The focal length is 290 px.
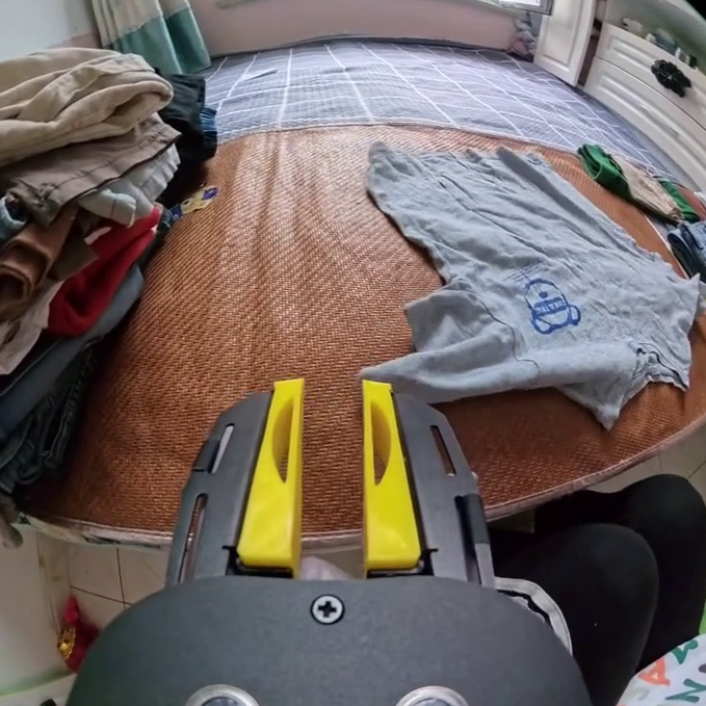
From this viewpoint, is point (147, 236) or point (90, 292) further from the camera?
point (147, 236)

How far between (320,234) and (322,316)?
204 mm

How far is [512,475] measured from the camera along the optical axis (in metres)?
0.38

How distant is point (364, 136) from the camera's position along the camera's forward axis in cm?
80.4

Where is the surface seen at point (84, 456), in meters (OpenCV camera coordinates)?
(-0.469, 0.169, 0.354)

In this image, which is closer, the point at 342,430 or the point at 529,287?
the point at 342,430

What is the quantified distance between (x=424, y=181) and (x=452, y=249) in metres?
0.26

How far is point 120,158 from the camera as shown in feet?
0.87

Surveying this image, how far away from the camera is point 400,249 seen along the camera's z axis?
565 mm

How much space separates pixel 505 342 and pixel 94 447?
2.384 feet

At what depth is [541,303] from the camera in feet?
1.69

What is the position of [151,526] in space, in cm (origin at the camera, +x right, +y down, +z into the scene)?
(-30.5, 25.7, 32.6)

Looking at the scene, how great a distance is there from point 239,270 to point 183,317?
0.14 meters

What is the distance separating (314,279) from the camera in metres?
0.52

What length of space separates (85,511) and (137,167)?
55.9 cm

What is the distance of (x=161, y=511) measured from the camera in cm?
33.8

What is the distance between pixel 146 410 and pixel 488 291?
0.64 m

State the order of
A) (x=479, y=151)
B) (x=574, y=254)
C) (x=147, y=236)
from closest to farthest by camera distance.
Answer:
(x=147, y=236)
(x=574, y=254)
(x=479, y=151)

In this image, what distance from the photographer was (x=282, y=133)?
0.81 meters

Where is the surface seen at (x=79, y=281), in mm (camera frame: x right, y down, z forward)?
(-406, -123, 315)

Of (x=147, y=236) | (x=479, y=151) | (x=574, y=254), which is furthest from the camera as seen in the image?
(x=479, y=151)

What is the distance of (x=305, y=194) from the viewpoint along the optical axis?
0.64 m

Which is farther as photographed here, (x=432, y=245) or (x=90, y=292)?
(x=432, y=245)
